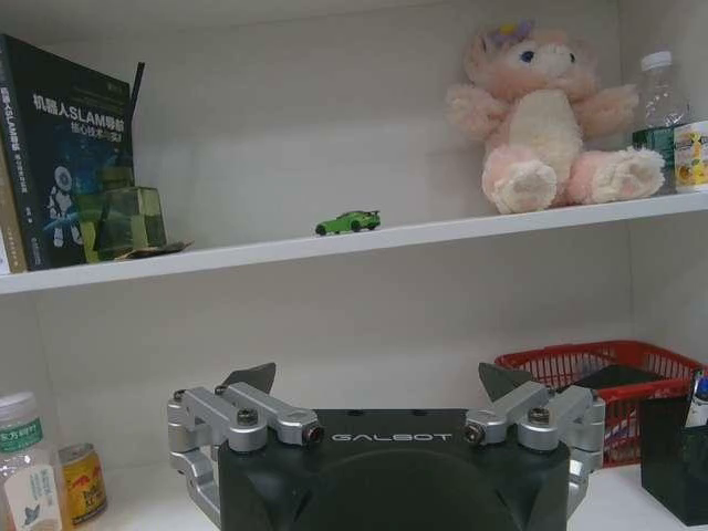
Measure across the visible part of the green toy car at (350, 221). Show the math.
Real size ≈ 7.7 cm
Opposite edges: (317, 226), (379, 218)
Apparent size = √((379 − 317)² + (226 − 218)²) = 63 px
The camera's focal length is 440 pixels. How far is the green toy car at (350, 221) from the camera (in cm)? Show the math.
Distance = focal length × real size ÷ apparent size = 440 × 7.7 ÷ 63 = 53.8 cm
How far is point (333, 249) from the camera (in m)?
0.451
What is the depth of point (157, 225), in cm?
57.2
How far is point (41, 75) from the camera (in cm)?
50.6
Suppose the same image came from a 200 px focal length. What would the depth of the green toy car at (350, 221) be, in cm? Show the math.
Distance = focal length × real size ÷ apparent size = 200 × 7.7 ÷ 63 = 24.4 cm
